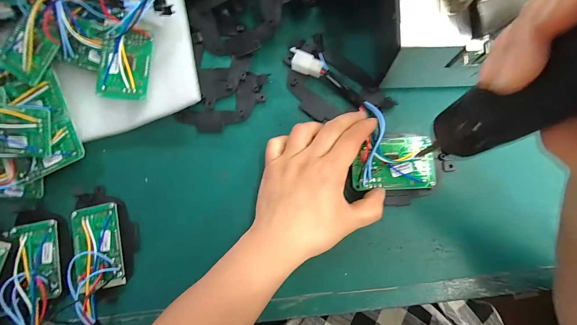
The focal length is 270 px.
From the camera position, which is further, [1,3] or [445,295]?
[1,3]

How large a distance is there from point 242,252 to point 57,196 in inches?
8.72

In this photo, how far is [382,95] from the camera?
0.27 metres

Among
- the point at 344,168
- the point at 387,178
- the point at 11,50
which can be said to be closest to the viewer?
the point at 344,168

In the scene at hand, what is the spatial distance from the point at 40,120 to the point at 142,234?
15.4 cm

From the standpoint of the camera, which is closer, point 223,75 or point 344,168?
point 344,168

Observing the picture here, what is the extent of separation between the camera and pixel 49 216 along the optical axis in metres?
0.29

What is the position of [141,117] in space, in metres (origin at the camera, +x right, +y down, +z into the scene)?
(-0.153, -0.047, 0.280)

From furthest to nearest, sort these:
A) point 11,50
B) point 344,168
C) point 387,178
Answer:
1. point 11,50
2. point 387,178
3. point 344,168

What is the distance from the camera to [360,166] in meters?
0.26

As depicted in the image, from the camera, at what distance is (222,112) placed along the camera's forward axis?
11.22 inches

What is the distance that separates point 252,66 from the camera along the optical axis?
0.29m

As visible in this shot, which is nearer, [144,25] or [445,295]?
[445,295]

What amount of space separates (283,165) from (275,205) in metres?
0.04

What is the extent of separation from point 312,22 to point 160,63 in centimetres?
16.5

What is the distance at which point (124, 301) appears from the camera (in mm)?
273

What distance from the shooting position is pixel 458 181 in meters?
0.26

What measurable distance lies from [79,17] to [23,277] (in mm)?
273

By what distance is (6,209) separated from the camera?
284 millimetres

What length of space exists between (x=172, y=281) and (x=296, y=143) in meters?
0.19

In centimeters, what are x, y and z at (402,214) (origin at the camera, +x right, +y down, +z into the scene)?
(10.9, 5.0, 26.0)

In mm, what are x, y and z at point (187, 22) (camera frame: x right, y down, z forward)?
(-102, -141, 273)

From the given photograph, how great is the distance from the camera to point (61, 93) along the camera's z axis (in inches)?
11.33
